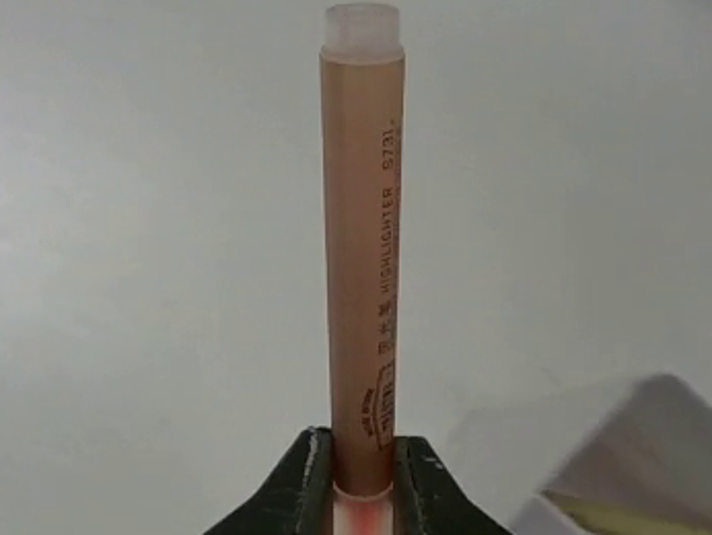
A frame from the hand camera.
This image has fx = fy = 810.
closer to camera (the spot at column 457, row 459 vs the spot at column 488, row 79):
The spot at column 457, row 459.
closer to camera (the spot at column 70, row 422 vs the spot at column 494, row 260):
The spot at column 70, row 422.
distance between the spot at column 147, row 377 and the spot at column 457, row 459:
5.0 inches.
